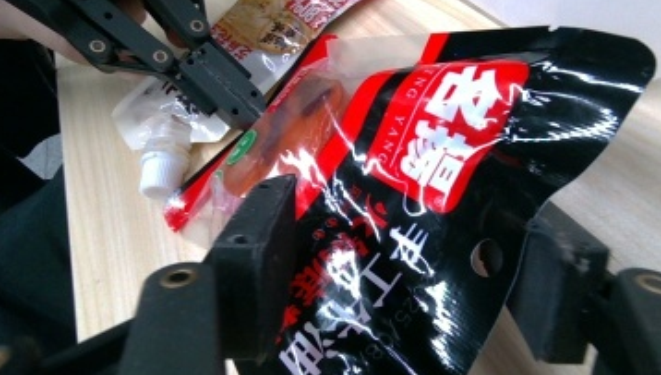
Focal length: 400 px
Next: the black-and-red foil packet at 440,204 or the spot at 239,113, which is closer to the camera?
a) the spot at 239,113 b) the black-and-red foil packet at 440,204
b)
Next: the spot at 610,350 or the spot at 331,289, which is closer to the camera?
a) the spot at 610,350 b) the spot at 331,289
a)
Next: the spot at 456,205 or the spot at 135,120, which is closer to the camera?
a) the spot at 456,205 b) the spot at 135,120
a)
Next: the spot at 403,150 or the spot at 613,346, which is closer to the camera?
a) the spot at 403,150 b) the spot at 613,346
b)
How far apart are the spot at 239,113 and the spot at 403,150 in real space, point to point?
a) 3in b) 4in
b)
